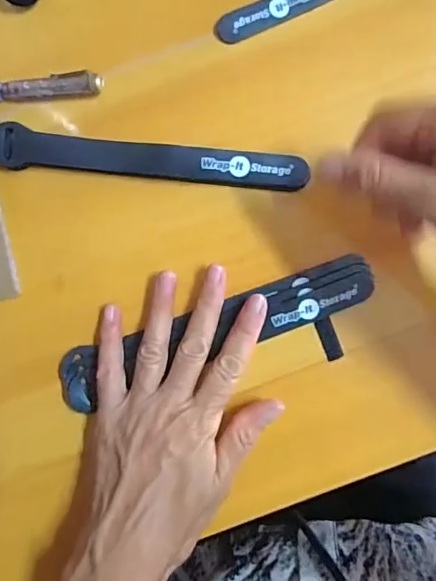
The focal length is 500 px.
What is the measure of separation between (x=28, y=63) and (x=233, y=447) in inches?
11.01

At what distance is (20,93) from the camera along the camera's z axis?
12.21 inches

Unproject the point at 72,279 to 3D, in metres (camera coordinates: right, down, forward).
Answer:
(-0.095, -0.009, 0.326)

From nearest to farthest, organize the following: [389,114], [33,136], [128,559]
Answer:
[389,114] → [128,559] → [33,136]

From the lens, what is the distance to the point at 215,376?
0.304 meters

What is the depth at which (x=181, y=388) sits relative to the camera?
0.303 meters

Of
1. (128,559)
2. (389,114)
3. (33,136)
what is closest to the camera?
(389,114)

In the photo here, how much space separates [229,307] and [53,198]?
5.28 inches

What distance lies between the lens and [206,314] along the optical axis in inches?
12.10

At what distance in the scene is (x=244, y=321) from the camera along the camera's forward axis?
0.307m

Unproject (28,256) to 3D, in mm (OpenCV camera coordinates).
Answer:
(-122, -24, 322)

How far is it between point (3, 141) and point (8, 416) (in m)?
0.176

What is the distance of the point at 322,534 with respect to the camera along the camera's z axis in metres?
0.344

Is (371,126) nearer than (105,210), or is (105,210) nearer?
(371,126)

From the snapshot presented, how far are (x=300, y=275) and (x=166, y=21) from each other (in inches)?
7.83

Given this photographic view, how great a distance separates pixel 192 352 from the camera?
1.001ft

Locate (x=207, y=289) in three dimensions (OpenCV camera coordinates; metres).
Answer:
(-0.006, -0.002, 0.308)

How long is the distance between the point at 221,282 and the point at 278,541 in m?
0.180

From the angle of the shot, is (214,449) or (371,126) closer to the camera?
(371,126)

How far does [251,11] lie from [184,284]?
185mm

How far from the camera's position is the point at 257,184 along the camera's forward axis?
1.017 ft

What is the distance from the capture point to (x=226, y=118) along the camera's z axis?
32.1 centimetres
